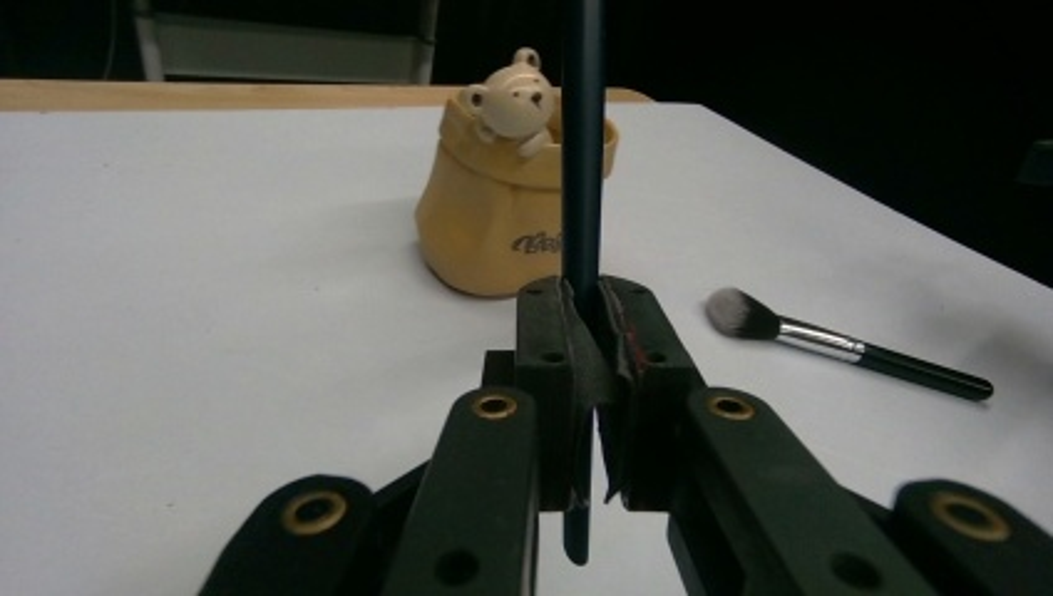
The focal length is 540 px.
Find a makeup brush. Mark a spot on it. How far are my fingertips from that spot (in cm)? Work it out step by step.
Where the fingertips would meet: pixel (576, 330), depth ≈ 11.2 cm
Makeup brush: pixel (743, 319), depth ≈ 27.1 cm
Ahead = object depth − fingertip depth = 27.1 − 11.2 = 15.9 cm
Right of the fingertips ≈ 10.0 cm
Down from the fingertips ≈ 0.4 cm
Total distance = √(ahead² + right² + down²) = √(15.9² + 10.0² + 0.4²) = 18.8 cm
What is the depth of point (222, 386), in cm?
18.0
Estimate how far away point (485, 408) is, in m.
0.07
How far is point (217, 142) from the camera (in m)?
0.31
